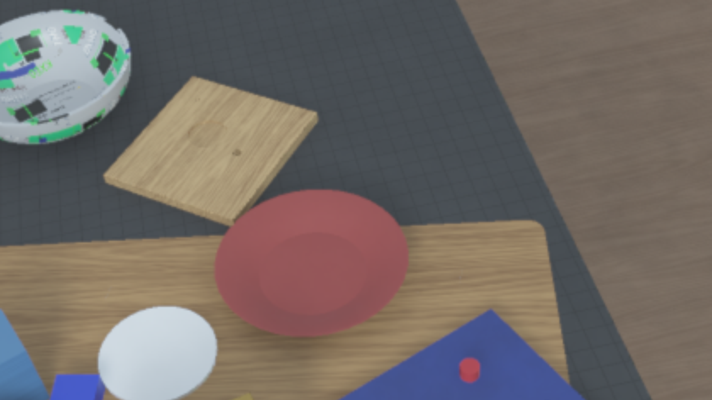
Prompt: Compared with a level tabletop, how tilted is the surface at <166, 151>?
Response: 0°

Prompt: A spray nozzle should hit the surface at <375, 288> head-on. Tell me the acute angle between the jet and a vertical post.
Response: 28°

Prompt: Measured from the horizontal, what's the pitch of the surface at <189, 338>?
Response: 0°

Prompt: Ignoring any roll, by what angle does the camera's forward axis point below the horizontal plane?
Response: 45°

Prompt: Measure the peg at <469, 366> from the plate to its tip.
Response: 11 millimetres

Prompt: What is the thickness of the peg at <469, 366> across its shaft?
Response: 15 millimetres

